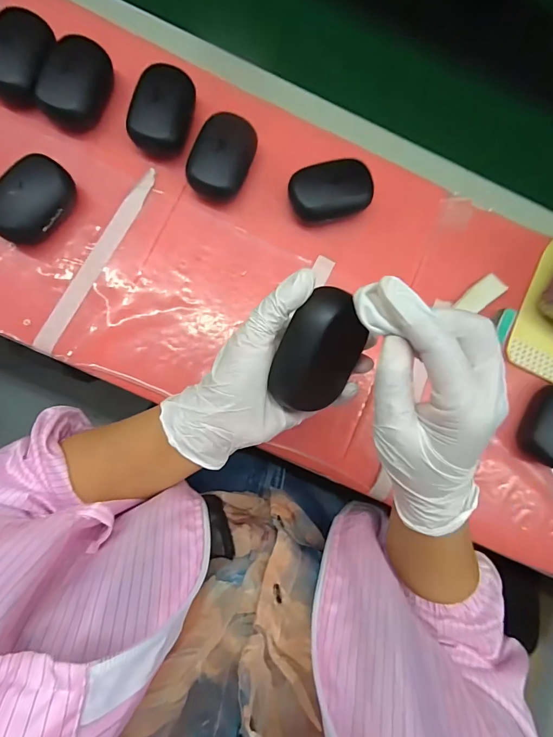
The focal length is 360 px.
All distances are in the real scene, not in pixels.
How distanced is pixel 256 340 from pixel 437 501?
14.8cm

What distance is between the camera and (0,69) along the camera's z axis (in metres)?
0.341

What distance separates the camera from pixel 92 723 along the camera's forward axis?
0.400 ft

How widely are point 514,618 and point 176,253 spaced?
67.7 centimetres

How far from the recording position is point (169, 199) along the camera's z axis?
37.5 cm

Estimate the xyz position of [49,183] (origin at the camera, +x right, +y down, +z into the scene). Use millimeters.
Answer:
(-213, -173, 334)

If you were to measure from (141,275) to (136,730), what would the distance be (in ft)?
1.098

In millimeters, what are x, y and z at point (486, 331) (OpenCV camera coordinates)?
(109, -19, 185)

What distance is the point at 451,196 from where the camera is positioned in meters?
0.399

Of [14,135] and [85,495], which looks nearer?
[85,495]

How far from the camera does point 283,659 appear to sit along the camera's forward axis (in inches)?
7.93

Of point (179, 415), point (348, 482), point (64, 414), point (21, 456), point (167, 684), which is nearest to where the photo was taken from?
point (167, 684)

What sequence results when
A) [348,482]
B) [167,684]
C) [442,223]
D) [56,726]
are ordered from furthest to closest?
[442,223] > [348,482] > [167,684] > [56,726]

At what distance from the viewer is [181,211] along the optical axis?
14.79 inches

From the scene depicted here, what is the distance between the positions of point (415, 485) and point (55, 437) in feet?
0.901

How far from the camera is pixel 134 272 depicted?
363mm

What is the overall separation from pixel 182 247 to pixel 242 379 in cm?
20.7

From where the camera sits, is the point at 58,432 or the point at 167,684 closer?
the point at 167,684

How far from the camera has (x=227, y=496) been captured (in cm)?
33.2

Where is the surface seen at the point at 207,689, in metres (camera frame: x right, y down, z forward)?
(-0.034, 0.158, 0.176)

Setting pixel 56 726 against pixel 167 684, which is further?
pixel 167 684

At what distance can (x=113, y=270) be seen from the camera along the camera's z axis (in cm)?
36.1

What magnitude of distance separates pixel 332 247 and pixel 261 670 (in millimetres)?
354
